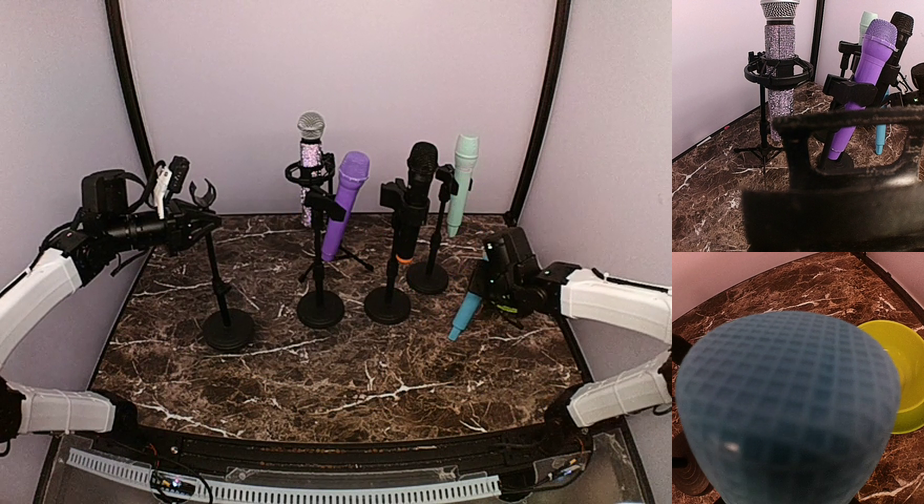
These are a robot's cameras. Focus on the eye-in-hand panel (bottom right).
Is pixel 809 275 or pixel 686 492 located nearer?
pixel 686 492

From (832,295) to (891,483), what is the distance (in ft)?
1.02

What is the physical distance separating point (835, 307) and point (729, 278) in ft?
0.96

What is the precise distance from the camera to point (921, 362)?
0.18m

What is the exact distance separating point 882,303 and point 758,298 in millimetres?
241

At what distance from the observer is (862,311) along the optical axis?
0.906ft

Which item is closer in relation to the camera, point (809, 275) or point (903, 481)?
point (903, 481)

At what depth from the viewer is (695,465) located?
211mm

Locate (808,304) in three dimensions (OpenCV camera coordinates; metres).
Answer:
(0.020, -0.133, 0.306)

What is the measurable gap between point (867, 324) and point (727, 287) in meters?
0.38

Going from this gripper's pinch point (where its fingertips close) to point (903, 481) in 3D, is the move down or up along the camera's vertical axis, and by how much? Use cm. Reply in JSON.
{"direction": "down", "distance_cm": 7.2}

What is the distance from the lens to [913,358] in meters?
0.20

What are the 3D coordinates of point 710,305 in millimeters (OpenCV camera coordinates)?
(-209, -176, 375)

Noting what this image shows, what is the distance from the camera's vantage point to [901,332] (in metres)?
0.19

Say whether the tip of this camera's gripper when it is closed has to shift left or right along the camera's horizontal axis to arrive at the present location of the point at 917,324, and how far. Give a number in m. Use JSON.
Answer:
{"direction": "right", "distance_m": 0.206}

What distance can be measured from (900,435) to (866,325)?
0.468 ft

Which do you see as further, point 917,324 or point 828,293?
point 828,293

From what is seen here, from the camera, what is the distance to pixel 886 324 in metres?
0.20

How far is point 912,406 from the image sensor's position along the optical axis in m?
0.15

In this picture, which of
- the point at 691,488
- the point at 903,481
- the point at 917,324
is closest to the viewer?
the point at 903,481

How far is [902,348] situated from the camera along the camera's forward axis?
0.20 meters

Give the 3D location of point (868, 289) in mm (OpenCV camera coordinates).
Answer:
(133, -164, 293)

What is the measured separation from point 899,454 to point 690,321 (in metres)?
0.49

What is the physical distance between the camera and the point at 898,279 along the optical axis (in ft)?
1.12

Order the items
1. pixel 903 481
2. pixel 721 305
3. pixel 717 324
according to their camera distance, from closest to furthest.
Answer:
pixel 903 481 < pixel 717 324 < pixel 721 305

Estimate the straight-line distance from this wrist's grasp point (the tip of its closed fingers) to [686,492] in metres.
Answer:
0.23

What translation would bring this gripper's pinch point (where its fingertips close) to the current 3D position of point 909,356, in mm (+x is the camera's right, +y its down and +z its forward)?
(149, -79, 107)
